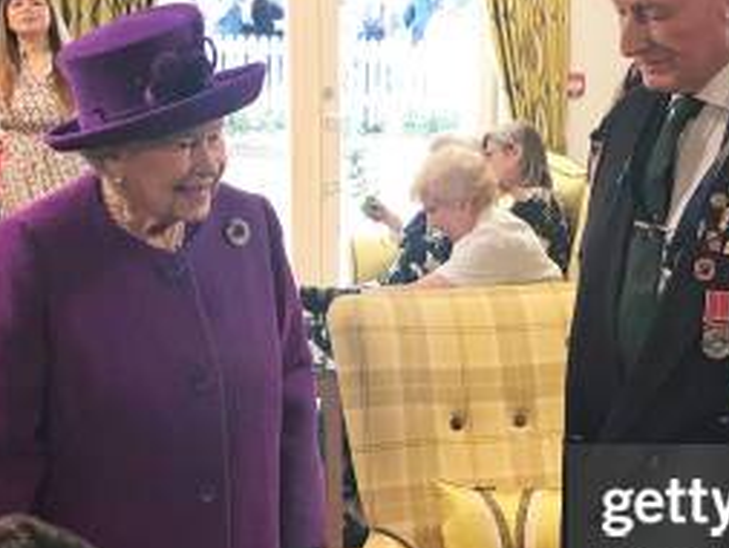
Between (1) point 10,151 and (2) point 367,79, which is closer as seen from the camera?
(1) point 10,151

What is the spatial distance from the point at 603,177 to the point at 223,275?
1.75 feet

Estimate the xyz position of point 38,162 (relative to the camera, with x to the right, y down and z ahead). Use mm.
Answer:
(-1010, -343, 4949)

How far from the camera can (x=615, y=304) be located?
6.70 feet

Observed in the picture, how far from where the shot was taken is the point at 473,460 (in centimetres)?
267

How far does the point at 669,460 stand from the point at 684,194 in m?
0.33

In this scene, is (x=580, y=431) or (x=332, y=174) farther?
(x=332, y=174)

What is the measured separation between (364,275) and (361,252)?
0.09 meters

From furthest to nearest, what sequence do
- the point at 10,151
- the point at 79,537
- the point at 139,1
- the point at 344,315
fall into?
1. the point at 139,1
2. the point at 10,151
3. the point at 344,315
4. the point at 79,537

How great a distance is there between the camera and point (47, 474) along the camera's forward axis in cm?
195

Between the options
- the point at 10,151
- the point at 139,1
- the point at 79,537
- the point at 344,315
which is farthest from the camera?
the point at 139,1

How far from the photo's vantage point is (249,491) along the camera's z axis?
2021mm

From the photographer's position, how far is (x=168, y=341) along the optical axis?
1.94 meters

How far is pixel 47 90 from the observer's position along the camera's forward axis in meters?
5.05

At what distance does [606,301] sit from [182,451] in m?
0.58

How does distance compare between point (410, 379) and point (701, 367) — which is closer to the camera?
point (701, 367)

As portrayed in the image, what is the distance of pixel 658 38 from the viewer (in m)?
1.97

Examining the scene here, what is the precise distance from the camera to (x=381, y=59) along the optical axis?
23.5 ft

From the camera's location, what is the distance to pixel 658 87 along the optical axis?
201 centimetres

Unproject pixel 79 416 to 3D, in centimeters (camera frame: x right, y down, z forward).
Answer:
(-35, 17, 192)

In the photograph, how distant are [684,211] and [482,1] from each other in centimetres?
528

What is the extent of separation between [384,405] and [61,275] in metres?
0.87

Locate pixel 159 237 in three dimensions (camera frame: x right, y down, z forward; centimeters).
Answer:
(-25, -4, 195)
